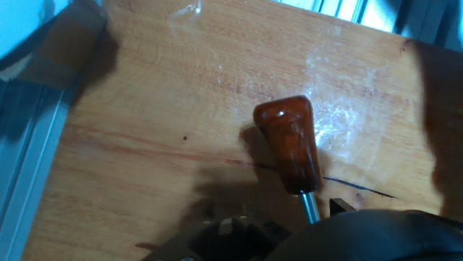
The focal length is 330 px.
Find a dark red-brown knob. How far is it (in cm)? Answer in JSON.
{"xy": [283, 117], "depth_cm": 21.9}
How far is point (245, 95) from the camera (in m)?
0.36
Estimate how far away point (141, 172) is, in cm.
36.9
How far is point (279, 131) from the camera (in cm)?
22.2
